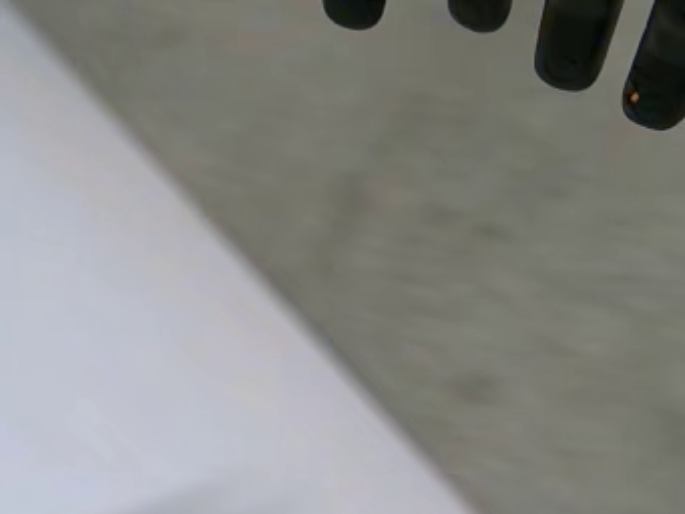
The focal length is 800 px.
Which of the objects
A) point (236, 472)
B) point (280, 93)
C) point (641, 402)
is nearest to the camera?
point (236, 472)

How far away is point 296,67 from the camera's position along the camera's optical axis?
68.1 centimetres

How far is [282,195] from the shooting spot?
0.684 metres

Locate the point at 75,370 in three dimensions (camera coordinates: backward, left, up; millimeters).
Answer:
(-405, 139, -59)

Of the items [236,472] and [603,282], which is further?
[603,282]

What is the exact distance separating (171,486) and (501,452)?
302 millimetres

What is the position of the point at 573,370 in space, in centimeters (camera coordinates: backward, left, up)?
(-58.4, -17.0, -8.4)

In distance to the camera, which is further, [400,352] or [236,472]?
[400,352]

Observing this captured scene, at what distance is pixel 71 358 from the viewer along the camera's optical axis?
41.2cm

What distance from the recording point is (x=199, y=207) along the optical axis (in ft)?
2.351

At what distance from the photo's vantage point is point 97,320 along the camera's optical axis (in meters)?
0.460

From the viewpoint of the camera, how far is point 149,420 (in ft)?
1.368

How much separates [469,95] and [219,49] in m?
0.232

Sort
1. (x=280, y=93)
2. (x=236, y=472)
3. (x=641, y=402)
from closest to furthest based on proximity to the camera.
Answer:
(x=236, y=472)
(x=641, y=402)
(x=280, y=93)

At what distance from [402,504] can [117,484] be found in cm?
25.0

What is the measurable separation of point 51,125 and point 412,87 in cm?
29.5

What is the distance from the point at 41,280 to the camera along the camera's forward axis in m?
0.452

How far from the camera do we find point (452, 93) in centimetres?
62.6

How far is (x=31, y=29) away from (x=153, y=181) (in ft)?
0.760

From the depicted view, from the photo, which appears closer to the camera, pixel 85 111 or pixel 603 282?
pixel 603 282

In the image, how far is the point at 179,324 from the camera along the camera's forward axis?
0.528 meters

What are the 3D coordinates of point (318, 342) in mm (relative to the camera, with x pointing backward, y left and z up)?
(-667, 21, -73)

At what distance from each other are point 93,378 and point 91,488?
79 mm
